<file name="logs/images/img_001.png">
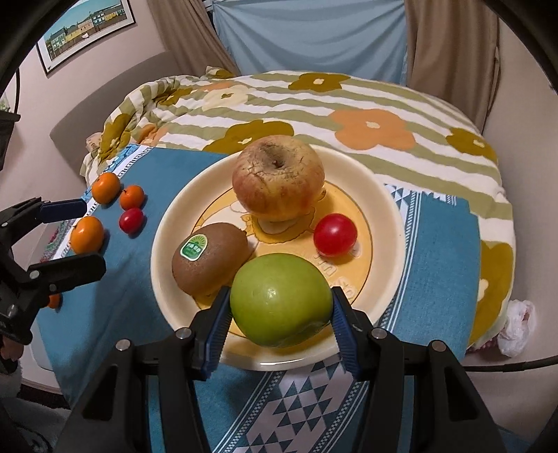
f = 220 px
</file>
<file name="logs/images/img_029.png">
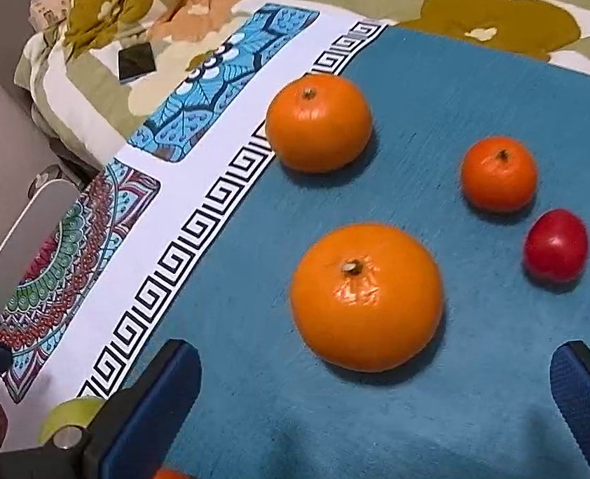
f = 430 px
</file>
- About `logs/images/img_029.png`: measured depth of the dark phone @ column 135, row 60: 76.9 cm.
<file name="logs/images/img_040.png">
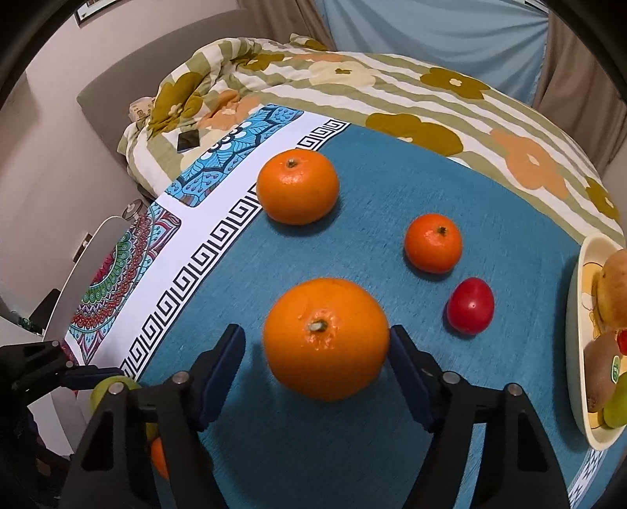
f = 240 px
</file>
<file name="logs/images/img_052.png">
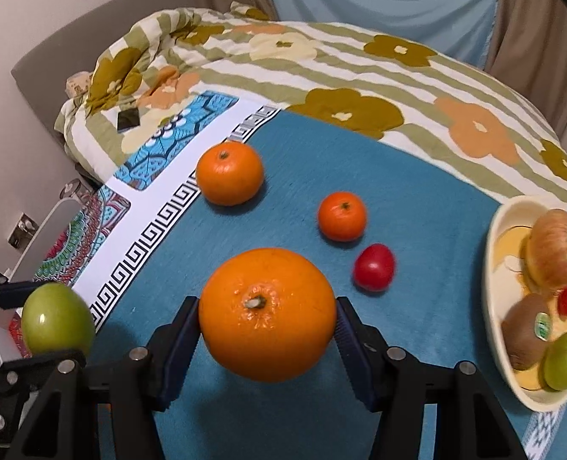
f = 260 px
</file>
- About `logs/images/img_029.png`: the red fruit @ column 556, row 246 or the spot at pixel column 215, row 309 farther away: The spot at pixel column 215, row 309.
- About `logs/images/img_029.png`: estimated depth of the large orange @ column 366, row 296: 14.8 cm.
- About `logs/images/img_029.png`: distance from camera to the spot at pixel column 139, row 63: 76.1 cm.
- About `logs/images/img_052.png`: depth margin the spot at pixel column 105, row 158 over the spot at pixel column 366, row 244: 37.7 cm.
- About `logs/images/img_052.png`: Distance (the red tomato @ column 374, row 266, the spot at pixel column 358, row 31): 112.3 cm.
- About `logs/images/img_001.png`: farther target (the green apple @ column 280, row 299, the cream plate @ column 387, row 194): The cream plate.
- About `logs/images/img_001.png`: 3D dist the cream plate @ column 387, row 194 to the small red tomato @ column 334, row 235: 5.7 cm.
